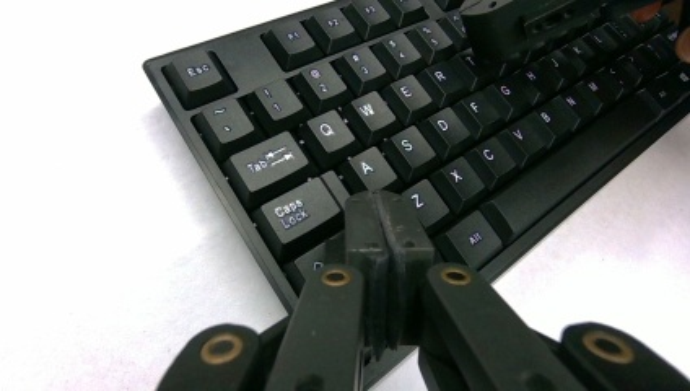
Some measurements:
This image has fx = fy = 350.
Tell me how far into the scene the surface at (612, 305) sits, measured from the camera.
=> ~143 mm
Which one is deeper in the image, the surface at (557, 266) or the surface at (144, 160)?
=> the surface at (557, 266)
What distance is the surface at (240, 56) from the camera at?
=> ~129 mm
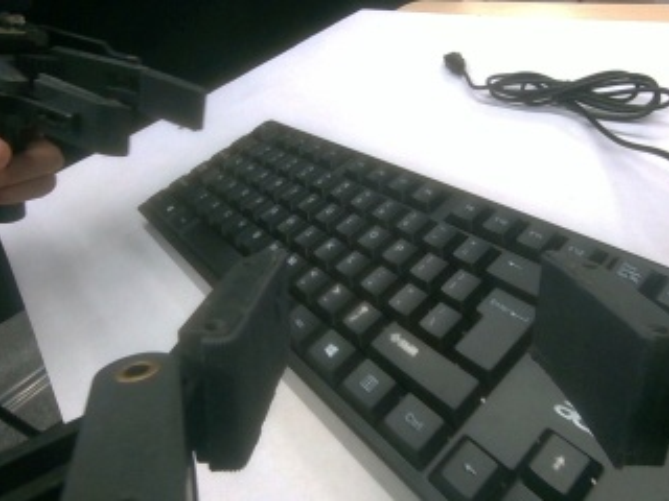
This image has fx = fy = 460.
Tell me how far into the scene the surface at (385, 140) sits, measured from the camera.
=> ~340 mm
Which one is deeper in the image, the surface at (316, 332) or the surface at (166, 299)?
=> the surface at (166, 299)
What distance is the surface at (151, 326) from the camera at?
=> ~265 mm
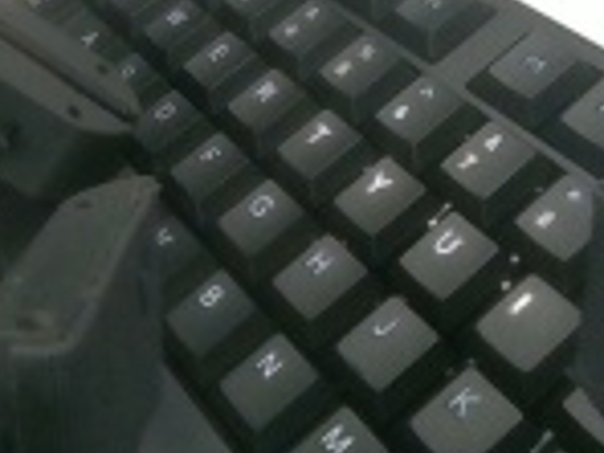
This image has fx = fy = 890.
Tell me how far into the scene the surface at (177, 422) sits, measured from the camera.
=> ~156 mm
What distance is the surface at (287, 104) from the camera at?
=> ~186 mm
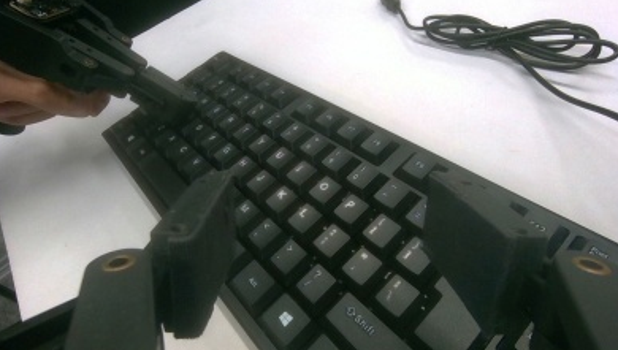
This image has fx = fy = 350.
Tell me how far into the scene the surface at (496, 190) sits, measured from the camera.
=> ~157 mm
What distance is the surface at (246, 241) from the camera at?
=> ~175 mm
